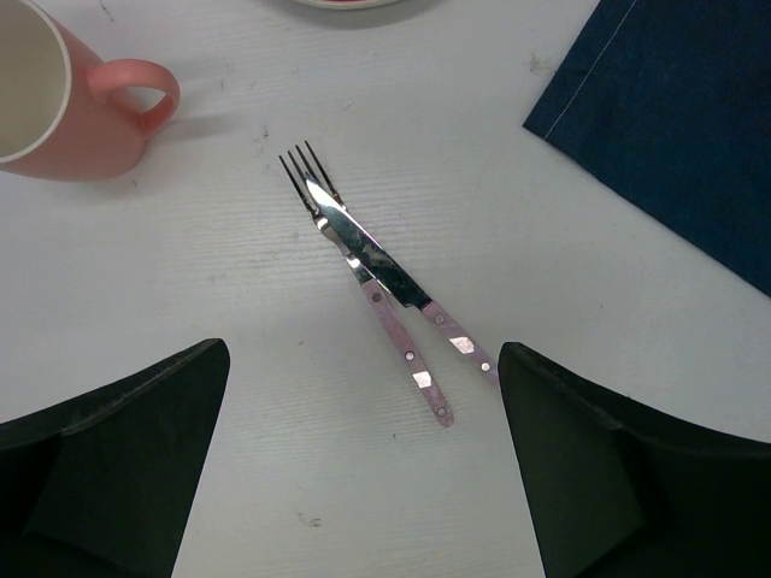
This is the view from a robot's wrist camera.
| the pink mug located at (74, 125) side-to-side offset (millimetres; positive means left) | 144 |
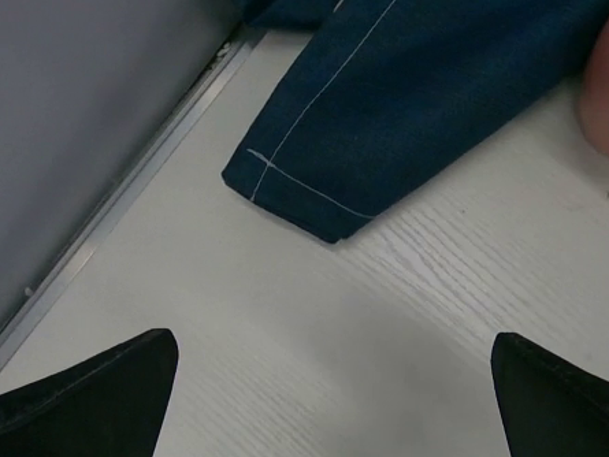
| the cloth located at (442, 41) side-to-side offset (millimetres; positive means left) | -45 |
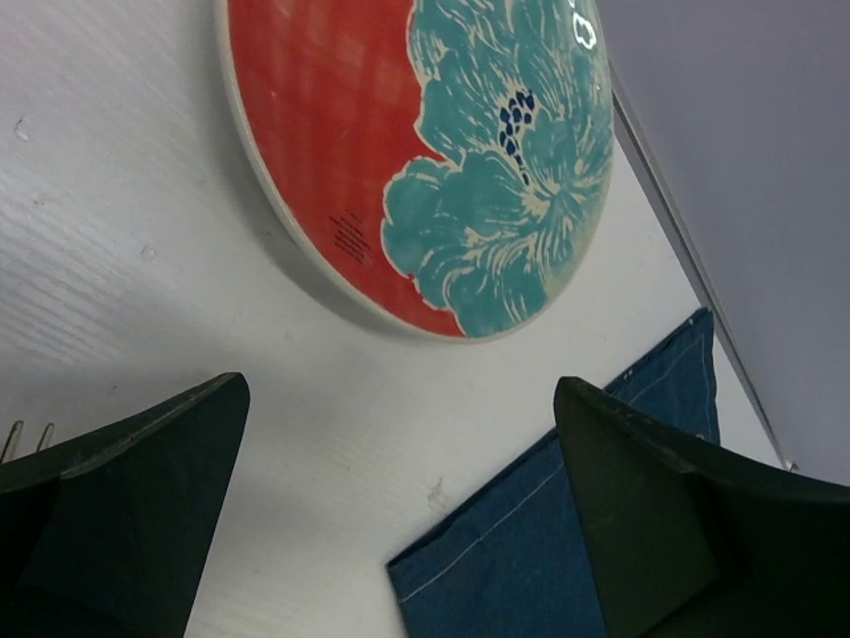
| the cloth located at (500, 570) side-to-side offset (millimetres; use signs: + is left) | -48 |
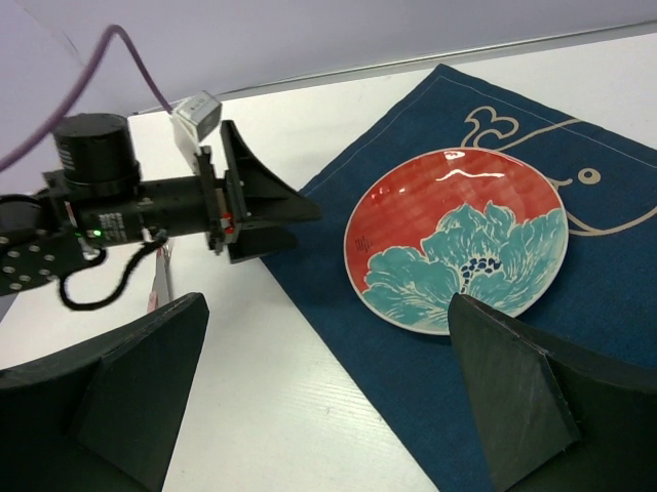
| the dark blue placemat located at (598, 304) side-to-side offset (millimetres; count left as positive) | -230 |
